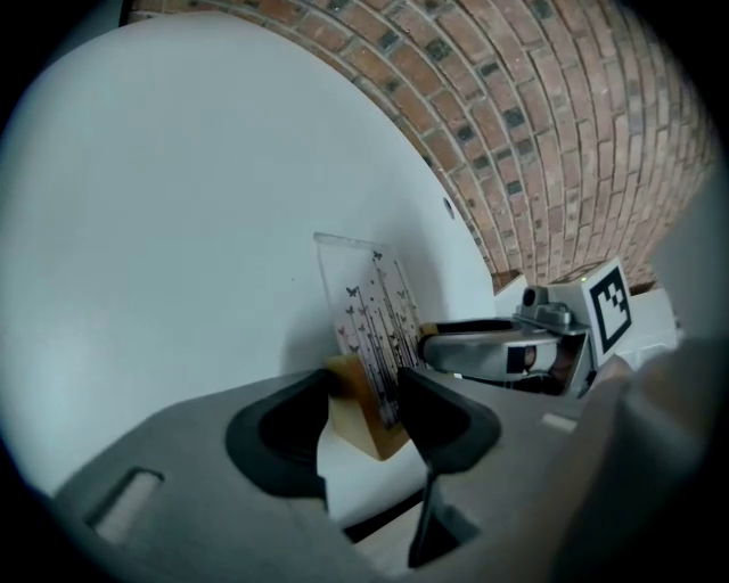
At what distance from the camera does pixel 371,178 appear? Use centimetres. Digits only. 17.8
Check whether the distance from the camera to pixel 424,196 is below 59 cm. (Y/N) Y
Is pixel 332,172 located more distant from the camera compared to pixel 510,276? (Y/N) N
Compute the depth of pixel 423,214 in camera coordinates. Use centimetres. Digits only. 25.3
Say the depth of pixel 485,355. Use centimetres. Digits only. 9.8
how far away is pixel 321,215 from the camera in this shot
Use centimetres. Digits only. 12.2
